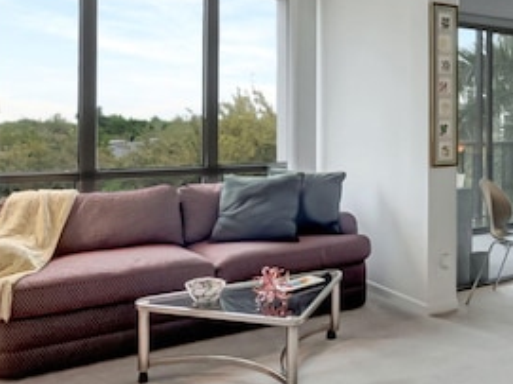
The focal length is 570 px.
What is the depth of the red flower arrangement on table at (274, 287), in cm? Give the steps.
Opposite edges: (272, 265), (272, 313)
Physical size ≈ 24.1 cm
Apparent size = 313 - 265 = 48 px
Depth = focal length * physical size / apparent size = 570 * 24.1 / 48 = 286.2 cm
